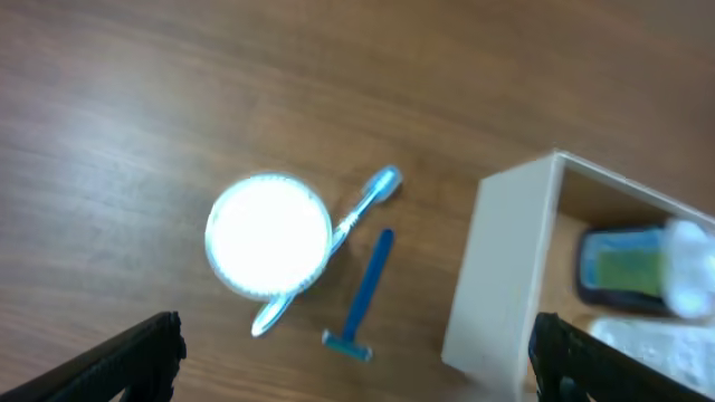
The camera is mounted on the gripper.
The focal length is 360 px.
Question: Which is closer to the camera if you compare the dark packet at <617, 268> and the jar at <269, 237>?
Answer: jar

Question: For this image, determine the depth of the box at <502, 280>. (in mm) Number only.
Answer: 286

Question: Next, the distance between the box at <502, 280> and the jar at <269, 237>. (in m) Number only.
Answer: 0.183

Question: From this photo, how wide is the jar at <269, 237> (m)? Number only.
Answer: 0.080

